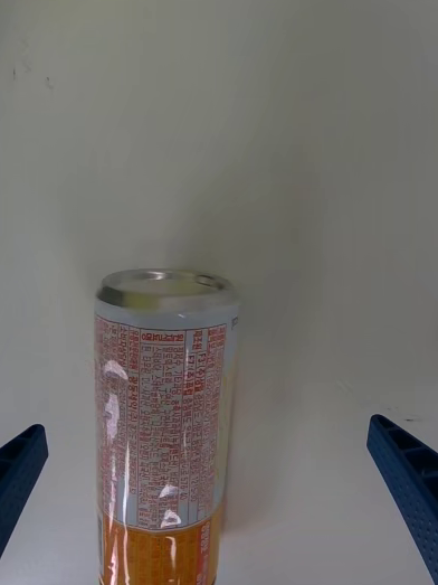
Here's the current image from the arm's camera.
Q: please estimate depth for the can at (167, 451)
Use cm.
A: about 14.8 centimeters
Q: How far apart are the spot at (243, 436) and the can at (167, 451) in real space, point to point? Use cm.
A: about 5.1 centimeters
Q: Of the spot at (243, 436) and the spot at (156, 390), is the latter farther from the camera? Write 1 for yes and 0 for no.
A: 0
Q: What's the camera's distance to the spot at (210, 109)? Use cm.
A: about 16.8 centimeters
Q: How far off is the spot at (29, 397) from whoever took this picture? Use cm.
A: about 24.1 centimeters
